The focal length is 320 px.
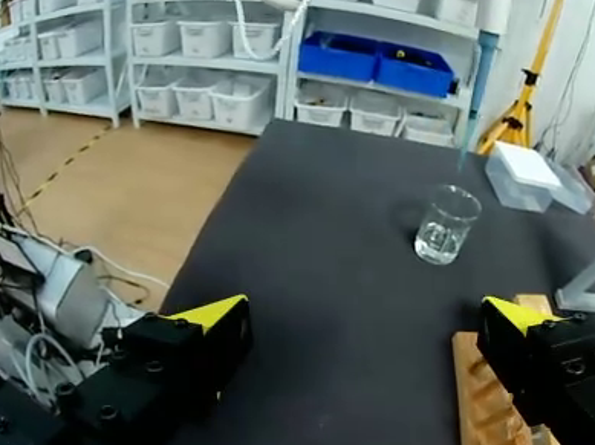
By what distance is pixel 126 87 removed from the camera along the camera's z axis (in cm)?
218.9

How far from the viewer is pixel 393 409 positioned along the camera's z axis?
0.802 ft

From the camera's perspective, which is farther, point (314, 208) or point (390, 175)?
point (390, 175)

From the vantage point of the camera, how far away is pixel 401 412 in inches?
9.49

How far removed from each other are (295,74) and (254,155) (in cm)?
135.2

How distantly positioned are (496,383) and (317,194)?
34.2 cm

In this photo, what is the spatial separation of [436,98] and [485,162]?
1.179 m

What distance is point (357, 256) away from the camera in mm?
383

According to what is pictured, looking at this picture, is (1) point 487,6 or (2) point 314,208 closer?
(1) point 487,6

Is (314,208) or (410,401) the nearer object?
(410,401)

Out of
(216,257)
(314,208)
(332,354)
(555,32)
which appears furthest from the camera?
(555,32)

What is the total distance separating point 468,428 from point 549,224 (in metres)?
0.407

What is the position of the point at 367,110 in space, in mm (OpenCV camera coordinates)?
(431, -705, 1918)

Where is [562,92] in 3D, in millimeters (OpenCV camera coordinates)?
(1929, -948, 1654)

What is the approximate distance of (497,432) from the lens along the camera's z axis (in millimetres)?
189

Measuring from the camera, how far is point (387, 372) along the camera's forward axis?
0.894 ft

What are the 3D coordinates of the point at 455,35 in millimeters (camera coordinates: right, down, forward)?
(1026, -1274, 1738)

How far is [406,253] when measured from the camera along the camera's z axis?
1.273ft

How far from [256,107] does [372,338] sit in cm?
185.1

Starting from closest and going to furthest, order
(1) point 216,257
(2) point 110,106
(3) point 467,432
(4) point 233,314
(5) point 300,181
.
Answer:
(4) point 233,314
(3) point 467,432
(1) point 216,257
(5) point 300,181
(2) point 110,106

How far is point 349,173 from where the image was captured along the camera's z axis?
51.5 centimetres

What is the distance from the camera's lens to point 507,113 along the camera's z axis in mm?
1573

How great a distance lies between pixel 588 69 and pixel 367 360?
2.671m
